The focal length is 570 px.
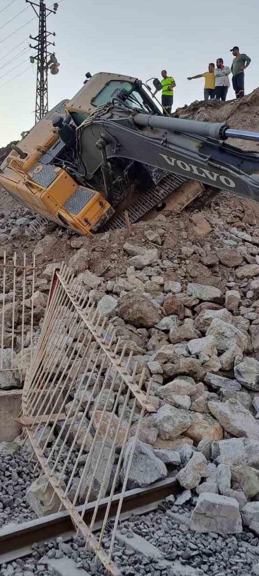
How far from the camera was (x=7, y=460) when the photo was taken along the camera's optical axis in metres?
5.11

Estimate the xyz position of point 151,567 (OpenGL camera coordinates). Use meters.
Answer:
(0.14, -1.73, -3.55)

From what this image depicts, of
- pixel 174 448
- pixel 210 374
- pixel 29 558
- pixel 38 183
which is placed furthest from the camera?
pixel 38 183

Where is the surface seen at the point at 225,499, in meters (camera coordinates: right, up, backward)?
(0.69, -1.52, -4.13)

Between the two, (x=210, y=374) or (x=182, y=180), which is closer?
(x=210, y=374)

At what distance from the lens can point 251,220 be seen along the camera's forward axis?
1080 cm

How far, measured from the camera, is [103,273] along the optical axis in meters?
8.44

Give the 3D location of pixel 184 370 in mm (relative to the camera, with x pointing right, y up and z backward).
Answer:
(590, -883, -6125)

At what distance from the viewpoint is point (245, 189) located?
5738mm

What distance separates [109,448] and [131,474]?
360mm

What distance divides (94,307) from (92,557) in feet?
13.9

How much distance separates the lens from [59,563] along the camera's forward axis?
11.7 feet

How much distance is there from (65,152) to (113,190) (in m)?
1.22

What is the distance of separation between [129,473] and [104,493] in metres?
0.27

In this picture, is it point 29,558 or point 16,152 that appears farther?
point 16,152

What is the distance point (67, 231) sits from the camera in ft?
33.7

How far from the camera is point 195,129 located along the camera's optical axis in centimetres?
622

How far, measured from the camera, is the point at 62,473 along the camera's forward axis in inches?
168

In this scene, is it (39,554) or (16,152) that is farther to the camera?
(16,152)

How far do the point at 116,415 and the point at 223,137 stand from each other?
293cm

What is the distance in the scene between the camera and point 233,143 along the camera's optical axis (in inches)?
561

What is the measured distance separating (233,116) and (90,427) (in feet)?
40.2

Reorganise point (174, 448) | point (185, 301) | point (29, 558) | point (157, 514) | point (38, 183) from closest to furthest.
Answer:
point (29, 558) < point (157, 514) < point (174, 448) < point (185, 301) < point (38, 183)
